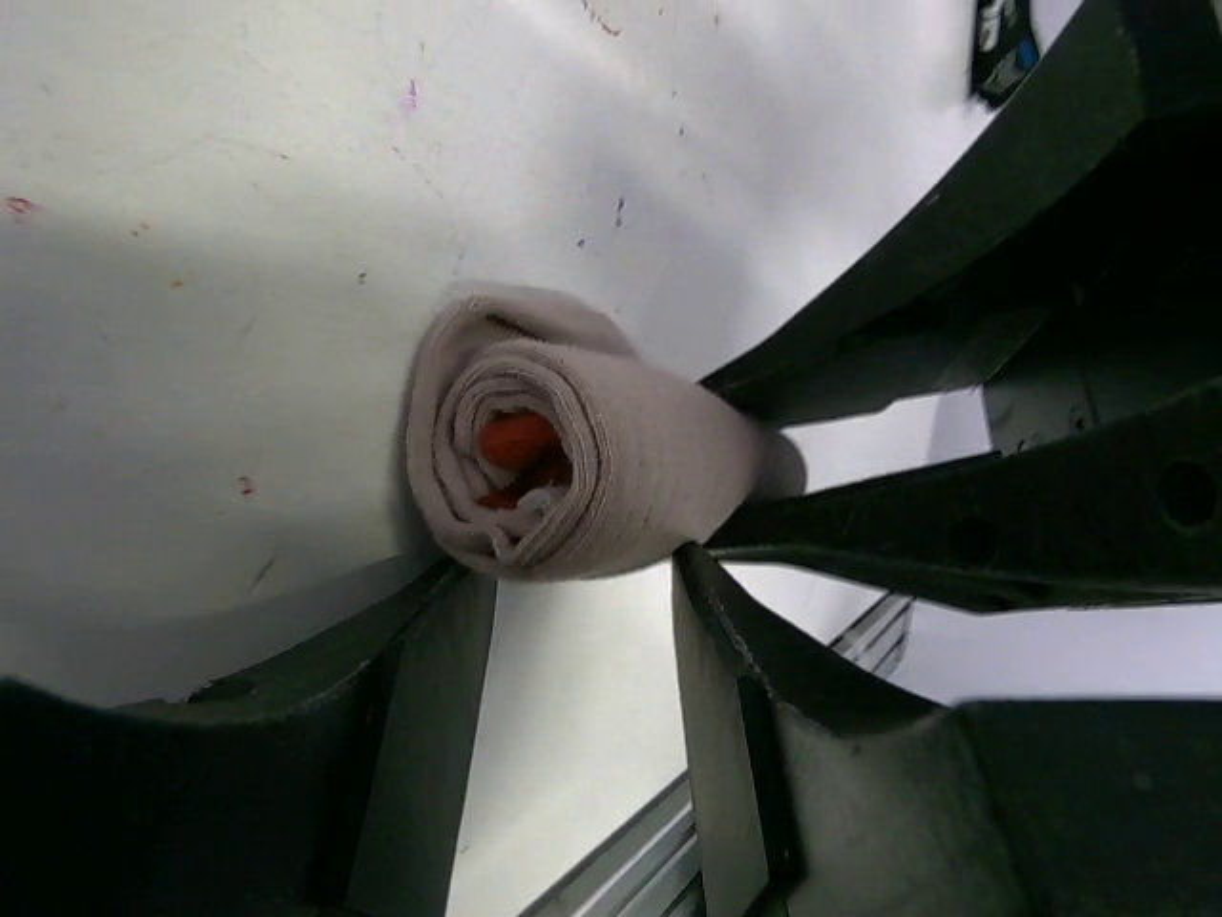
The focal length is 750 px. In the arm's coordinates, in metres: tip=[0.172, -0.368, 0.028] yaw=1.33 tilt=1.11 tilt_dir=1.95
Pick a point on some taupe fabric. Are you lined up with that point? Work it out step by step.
Taupe fabric: at (669, 459)
Spot straight below the gripper: (505, 530)
Offset right in the image ≈ -0.008 m (measured parallel to the ground, though from here the point appears right of the landing spot)
Offset up in the image ≈ 0.026 m
Image right, in the arm's axes = (cos(yaw), sin(yaw)) = (cos(1.33), sin(1.33)) = (0.238, 0.971)
Image up, in the arm's axes = (-sin(yaw), cos(yaw)) = (-0.971, 0.238)
Move = offset right × image right + offset up × image up = -0.008 × (0.238, 0.971) + 0.026 × (-0.971, 0.238) = (-0.027, -0.002) m
Goal = tip + move = (0.172, -0.368) + (-0.027, -0.002) = (0.145, -0.370) m
Distance to move = √((-0.027)² + (-0.002)²) = 0.027 m
Lined up (within 0.02 m)? 0.027 ≥ 0.02, so no
